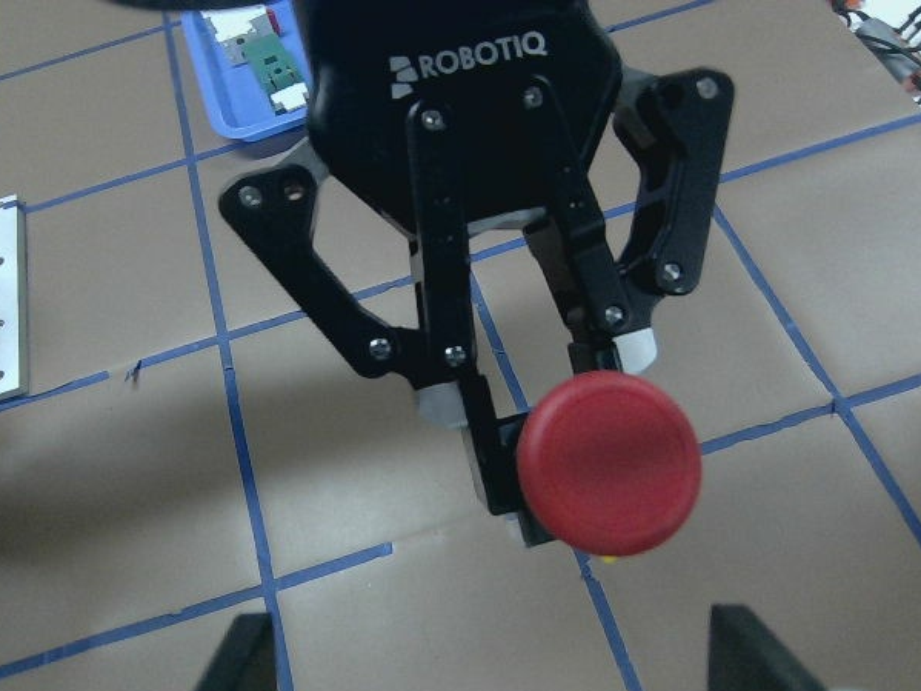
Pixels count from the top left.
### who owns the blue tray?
Can't tell who owns it from the photo.

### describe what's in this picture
A black two-finger gripper holds a round red object above a tan surface marked with a grid of blue lines, with a blue tray of small parts behind it.

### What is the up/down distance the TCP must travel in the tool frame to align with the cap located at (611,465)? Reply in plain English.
Just 37 mm up.

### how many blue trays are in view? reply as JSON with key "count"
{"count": 1}

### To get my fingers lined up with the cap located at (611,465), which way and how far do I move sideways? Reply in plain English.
27 mm to the right.

